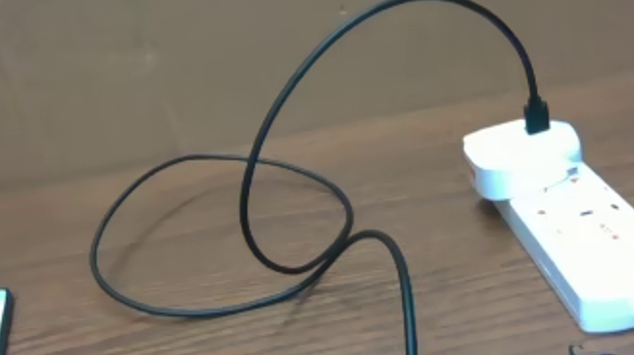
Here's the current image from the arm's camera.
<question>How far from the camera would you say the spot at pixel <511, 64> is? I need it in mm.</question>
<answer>around 612 millimetres</answer>
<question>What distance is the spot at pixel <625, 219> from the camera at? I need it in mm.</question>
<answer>around 372 millimetres</answer>
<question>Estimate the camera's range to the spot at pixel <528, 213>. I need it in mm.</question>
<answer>around 396 millimetres</answer>
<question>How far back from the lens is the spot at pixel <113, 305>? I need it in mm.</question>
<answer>around 438 millimetres</answer>
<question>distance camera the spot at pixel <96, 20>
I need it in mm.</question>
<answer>around 588 millimetres</answer>
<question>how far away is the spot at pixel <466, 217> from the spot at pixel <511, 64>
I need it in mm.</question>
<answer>around 228 millimetres</answer>
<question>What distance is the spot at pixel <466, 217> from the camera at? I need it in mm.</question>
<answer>around 449 millimetres</answer>
